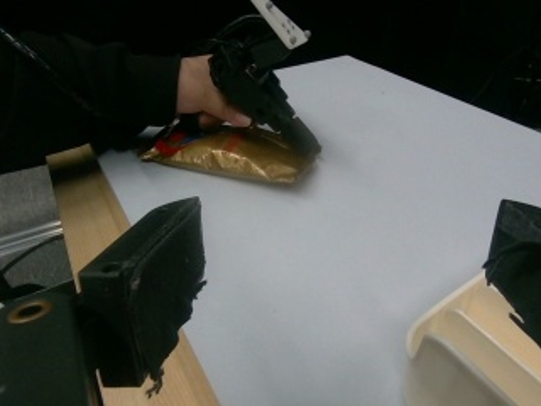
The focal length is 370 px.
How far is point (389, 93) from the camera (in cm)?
58.5
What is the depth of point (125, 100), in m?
0.367
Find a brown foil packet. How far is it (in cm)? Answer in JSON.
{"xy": [239, 153], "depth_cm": 38.2}
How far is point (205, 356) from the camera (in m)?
0.233
